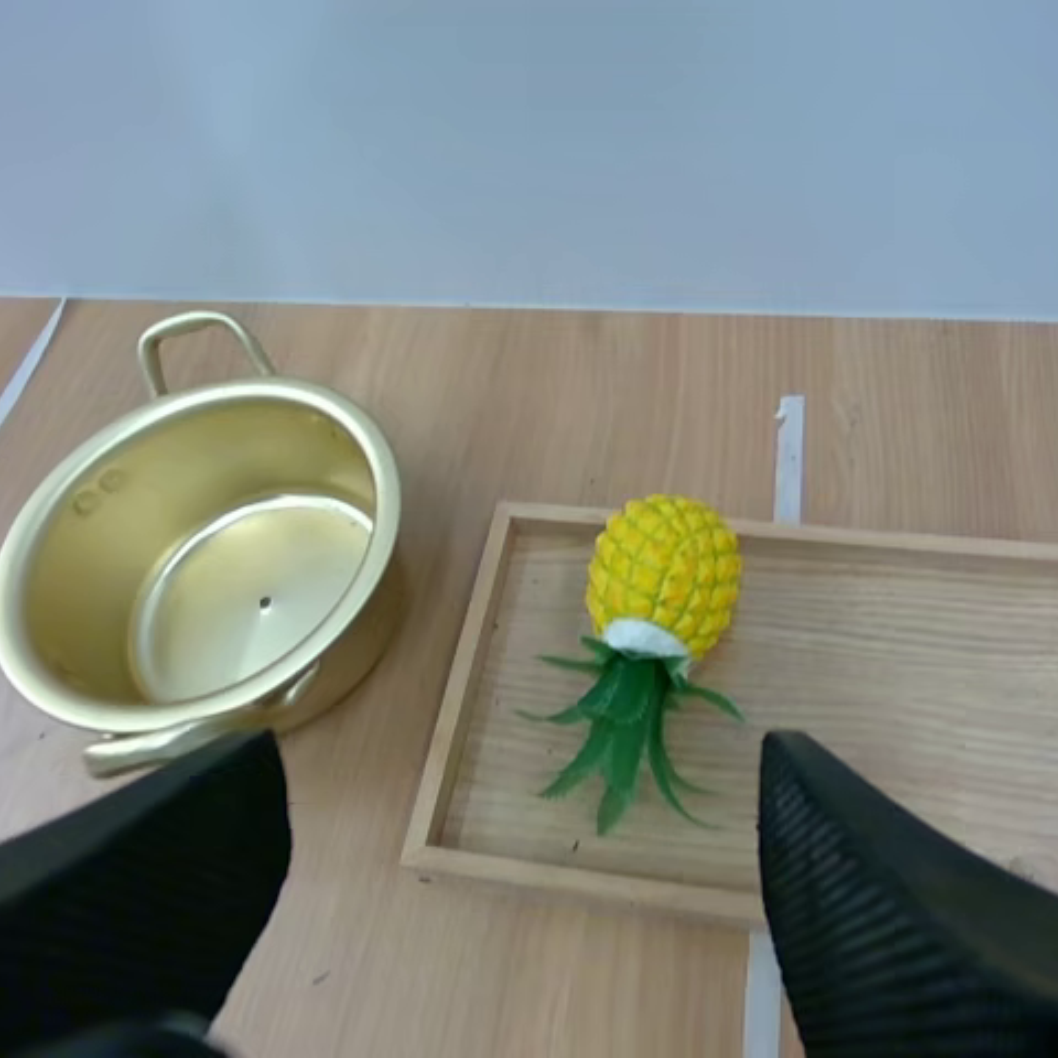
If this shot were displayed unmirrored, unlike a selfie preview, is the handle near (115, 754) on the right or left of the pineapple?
Left
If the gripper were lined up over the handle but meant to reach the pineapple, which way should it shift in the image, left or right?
Right
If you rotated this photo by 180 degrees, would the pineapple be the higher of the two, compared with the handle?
No
